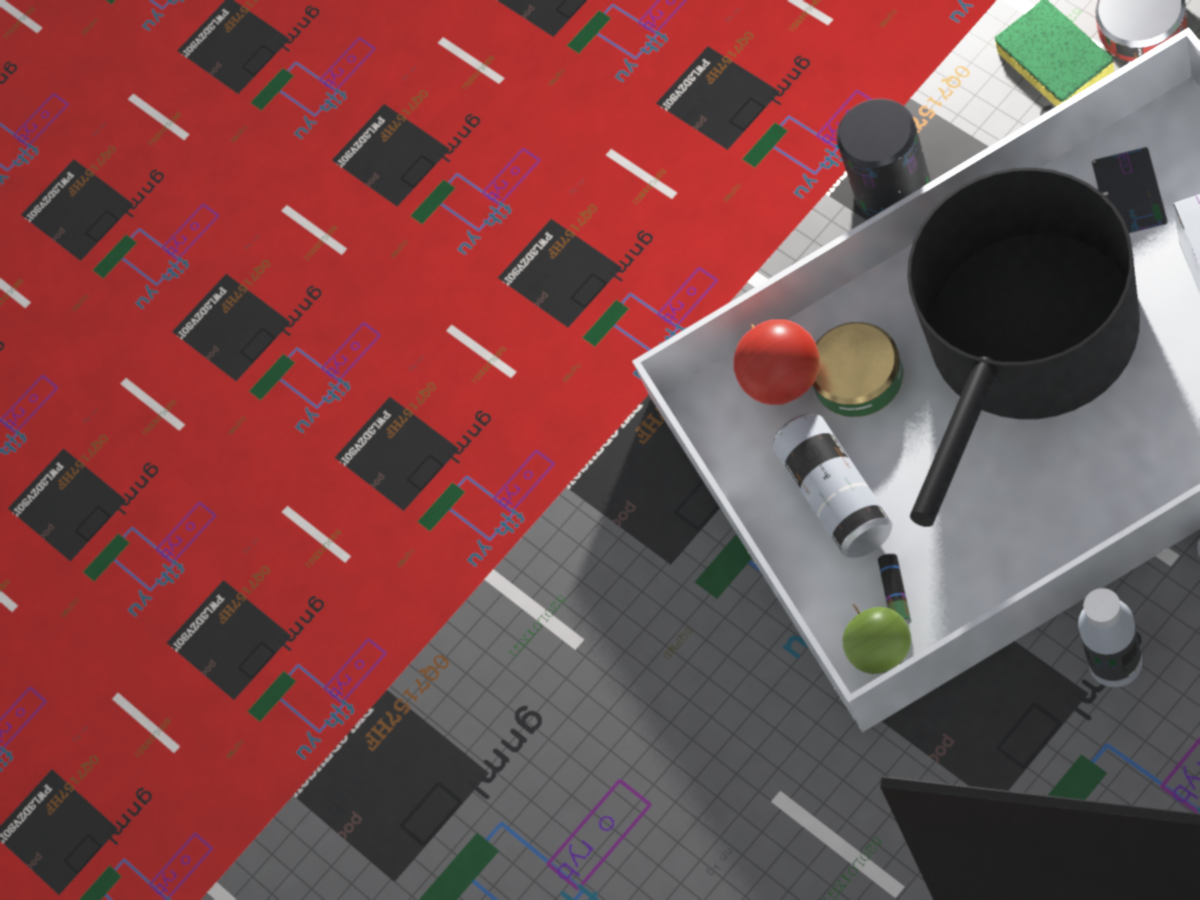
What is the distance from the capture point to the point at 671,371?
2782mm

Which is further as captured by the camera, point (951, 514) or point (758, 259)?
point (758, 259)

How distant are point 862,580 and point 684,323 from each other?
1244 millimetres

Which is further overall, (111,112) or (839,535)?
(111,112)

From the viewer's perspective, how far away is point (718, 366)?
2.804 m

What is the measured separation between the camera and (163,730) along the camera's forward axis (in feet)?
12.484

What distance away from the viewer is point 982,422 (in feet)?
8.903

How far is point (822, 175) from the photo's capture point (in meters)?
3.927

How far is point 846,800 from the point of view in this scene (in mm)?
2593

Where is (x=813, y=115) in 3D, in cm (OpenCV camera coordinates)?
(28.4, -44.5, 397.0)

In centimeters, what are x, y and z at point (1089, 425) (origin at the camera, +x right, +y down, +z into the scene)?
(44.1, -2.2, 268.7)

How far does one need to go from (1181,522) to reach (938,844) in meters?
0.520

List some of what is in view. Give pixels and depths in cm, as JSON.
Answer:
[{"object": "sponge", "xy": [1053, 53], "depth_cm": 283.8}]

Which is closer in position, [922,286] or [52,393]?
[922,286]

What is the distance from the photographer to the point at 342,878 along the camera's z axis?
2.675 meters

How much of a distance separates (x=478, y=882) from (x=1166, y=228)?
87.0cm

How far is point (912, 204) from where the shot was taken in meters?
2.755

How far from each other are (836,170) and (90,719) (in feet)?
3.956
